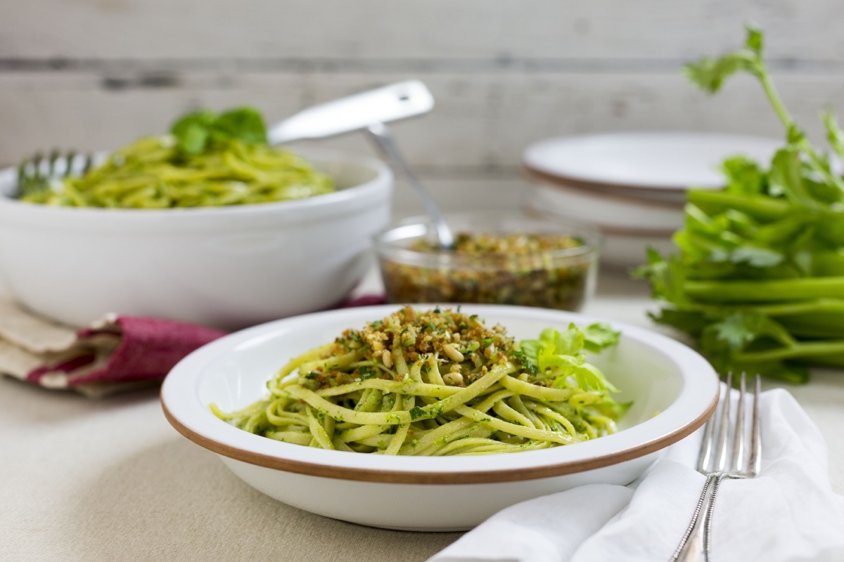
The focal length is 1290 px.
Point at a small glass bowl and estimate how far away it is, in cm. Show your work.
Position in the image: (488, 268)
Opposite edges: (378, 260), (596, 268)
Apparent size = √((596 - 378)² + (268 - 260)²) = 218 px
Actual size ≈ 12.0 cm
Depth = focal length × actual size / apparent size = 1290 × 12.0 / 218 = 71.0 cm
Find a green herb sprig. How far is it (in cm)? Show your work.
Position in the image: (219, 129)
Opposite edges: (171, 133), (264, 123)
Apparent size = √((264 - 171)² + (133 - 123)²) = 94 px
Actual size ≈ 5.6 cm
Depth = focal length × actual size / apparent size = 1290 × 5.6 / 94 = 76.9 cm
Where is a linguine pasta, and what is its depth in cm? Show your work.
Position in the image: (437, 388)
Opposite edges: (211, 408), (609, 384)
Apparent size = √((609 - 211)² + (408 - 384)²) = 399 px
Actual size ≈ 16.8 cm
Depth = focal length × actual size / apparent size = 1290 × 16.8 / 399 = 54.3 cm
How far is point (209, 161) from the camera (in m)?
0.75
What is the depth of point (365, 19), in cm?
102.5
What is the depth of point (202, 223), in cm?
68.2
